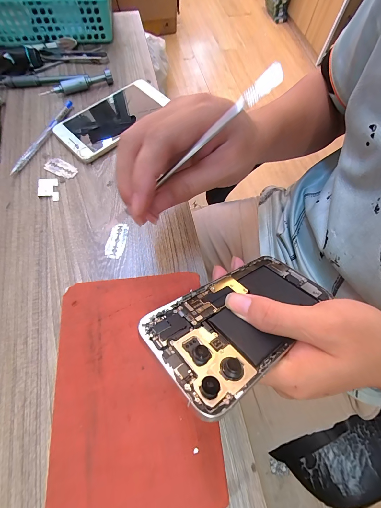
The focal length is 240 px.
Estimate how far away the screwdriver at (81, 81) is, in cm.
35.2
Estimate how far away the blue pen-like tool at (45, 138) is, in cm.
31.5
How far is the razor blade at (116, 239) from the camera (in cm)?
26.3
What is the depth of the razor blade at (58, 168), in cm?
29.9
